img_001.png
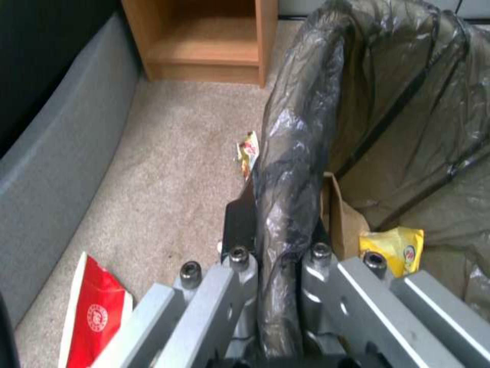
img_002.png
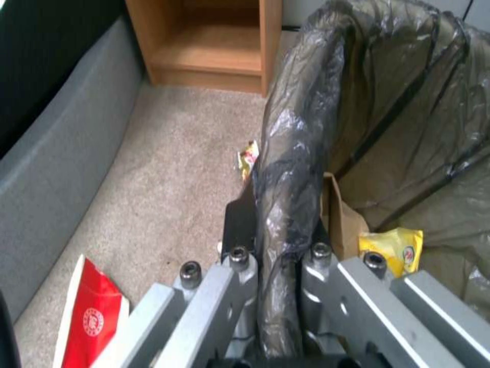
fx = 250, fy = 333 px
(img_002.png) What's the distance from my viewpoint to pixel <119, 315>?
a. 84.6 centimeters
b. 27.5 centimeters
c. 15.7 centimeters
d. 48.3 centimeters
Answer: d. 48.3 centimeters
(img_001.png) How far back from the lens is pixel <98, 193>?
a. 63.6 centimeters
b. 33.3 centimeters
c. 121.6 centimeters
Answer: a. 63.6 centimeters
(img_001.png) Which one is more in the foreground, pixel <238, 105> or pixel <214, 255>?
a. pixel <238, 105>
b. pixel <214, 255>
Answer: b. pixel <214, 255>
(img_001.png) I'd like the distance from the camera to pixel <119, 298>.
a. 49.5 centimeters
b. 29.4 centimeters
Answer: a. 49.5 centimeters
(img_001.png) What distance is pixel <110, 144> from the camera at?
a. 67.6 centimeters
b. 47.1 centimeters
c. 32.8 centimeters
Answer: a. 67.6 centimeters
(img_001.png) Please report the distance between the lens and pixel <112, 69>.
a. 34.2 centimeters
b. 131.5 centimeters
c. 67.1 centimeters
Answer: c. 67.1 centimeters
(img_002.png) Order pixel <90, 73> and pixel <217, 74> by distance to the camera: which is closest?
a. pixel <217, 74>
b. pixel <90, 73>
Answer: b. pixel <90, 73>
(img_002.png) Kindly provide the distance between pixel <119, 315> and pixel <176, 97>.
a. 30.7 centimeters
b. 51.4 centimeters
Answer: b. 51.4 centimeters
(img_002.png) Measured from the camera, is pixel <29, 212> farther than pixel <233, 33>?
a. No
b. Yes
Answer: a. No
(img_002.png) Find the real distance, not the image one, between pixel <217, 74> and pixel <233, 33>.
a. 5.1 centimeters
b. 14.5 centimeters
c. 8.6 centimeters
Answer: b. 14.5 centimeters
